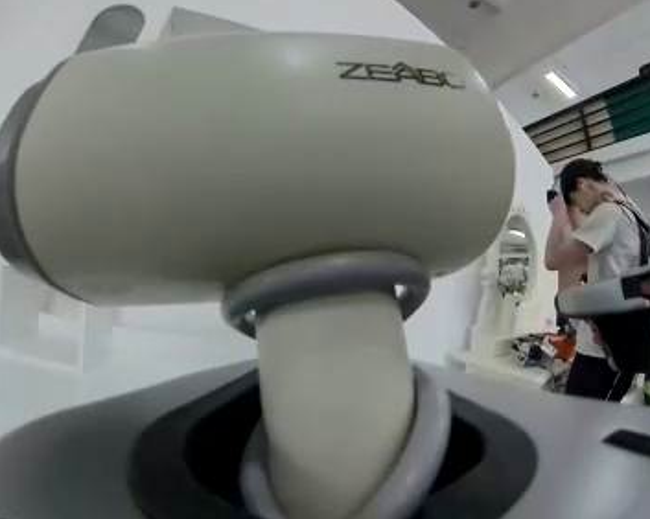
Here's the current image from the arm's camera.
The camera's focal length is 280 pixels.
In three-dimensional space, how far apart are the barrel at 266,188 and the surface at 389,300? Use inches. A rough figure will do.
2 inches.
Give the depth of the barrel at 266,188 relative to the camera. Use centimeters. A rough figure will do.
6 centimeters.
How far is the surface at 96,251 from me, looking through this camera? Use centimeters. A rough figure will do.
7 centimeters.
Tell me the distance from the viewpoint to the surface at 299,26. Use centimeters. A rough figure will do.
107 centimeters.
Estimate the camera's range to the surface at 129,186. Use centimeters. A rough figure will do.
6 centimeters.
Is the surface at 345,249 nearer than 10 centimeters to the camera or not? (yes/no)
Yes.
